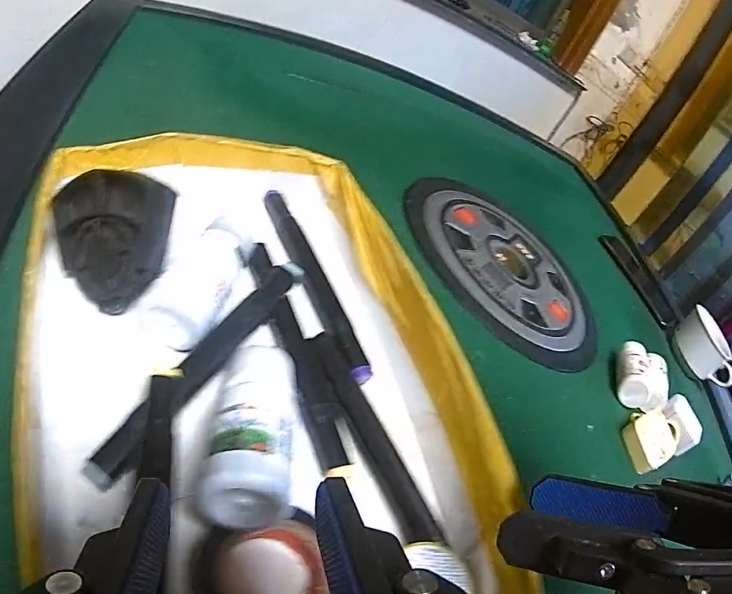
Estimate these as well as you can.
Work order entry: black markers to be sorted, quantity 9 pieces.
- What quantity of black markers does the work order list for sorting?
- 9 pieces
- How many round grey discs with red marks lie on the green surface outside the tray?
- There is one such disc.
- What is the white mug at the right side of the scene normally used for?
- It is normally used for holding drinks.
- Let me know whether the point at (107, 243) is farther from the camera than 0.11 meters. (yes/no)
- Yes.
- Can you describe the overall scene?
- A green surface holds a shallow white-lined tray with a yellow border, filled with dark sticks, white bottles and a few other items. To the right of the tray are a round grey and black disc with red marks, some small white containers and a mug. Dark gripper parts show along the bottom edge.
